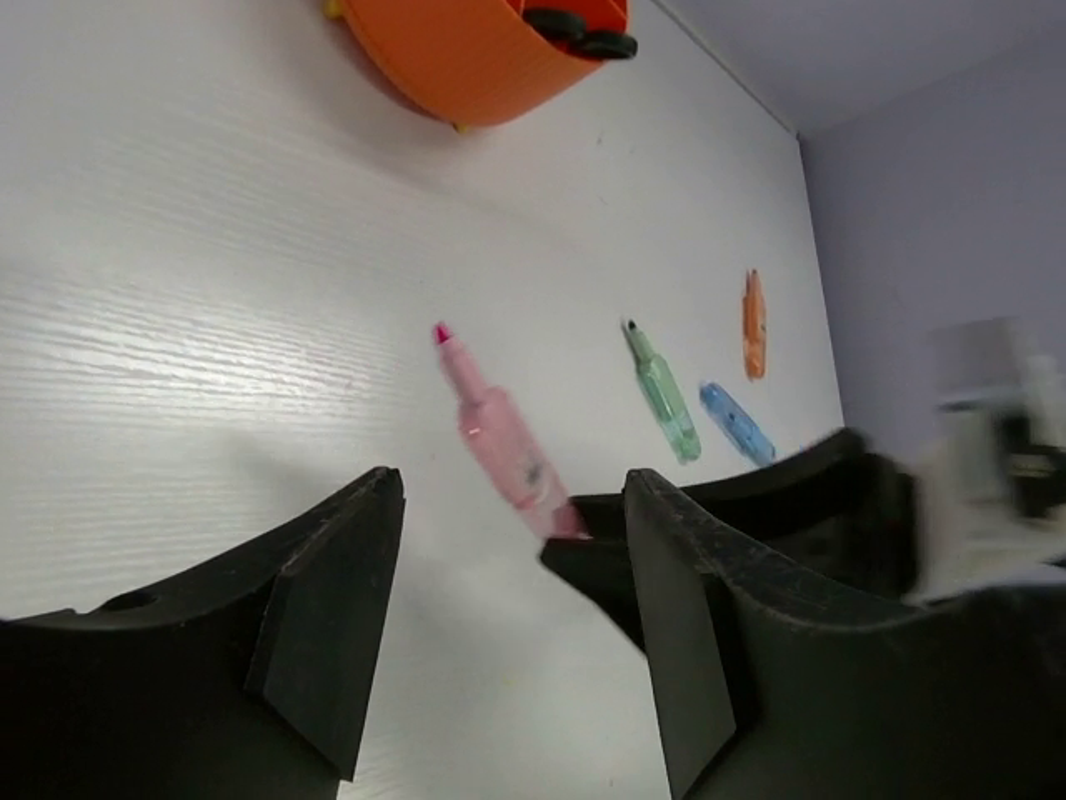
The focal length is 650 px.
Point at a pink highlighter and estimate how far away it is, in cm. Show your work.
Location: (493, 432)
Endpoints: (473, 454), (524, 422)
Apparent span = sqrt((524 - 473)**2 + (454 - 422)**2) = 60 px
Physical span ~ 2.3 cm
Distance from the camera = focal length * physical span / apparent span = 650 * 2.3 / 60 = 24.9 cm
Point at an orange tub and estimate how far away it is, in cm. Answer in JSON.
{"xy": [468, 62], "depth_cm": 30.4}
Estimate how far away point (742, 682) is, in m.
0.067
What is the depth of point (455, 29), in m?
0.288
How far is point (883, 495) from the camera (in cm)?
21.2
